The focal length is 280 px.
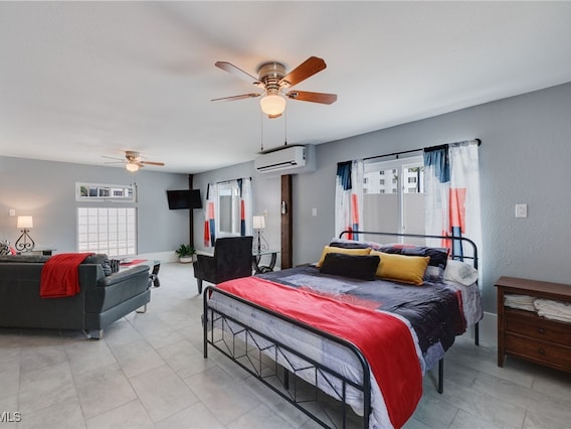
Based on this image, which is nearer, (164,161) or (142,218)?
(164,161)

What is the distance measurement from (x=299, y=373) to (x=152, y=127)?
3.51 metres

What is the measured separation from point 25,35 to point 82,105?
1.26 meters

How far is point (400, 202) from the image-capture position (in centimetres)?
387

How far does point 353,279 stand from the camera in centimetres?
302

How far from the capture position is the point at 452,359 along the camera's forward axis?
2.73 meters

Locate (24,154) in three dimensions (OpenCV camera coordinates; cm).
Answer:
(-515, -118, 529)

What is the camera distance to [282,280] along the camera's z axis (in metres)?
2.88

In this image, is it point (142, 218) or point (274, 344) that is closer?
point (274, 344)

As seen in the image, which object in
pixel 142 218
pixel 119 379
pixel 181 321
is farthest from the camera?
pixel 142 218

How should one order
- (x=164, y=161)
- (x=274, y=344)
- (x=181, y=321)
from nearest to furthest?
(x=274, y=344) < (x=181, y=321) < (x=164, y=161)

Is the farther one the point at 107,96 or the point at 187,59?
the point at 107,96

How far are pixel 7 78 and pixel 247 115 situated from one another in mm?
2200

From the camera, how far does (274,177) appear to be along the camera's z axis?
222 inches

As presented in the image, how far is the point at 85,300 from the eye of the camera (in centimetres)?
288

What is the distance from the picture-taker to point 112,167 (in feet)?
22.0

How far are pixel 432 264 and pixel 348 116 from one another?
1930 millimetres

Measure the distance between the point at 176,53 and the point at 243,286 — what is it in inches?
77.6

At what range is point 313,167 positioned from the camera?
4803mm

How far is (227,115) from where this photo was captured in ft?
10.9

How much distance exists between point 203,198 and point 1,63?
19.1ft

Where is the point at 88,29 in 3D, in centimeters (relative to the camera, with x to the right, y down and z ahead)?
(-126, -118, 174)

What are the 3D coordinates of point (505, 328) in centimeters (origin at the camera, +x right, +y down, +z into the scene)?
(194, 101, 258)
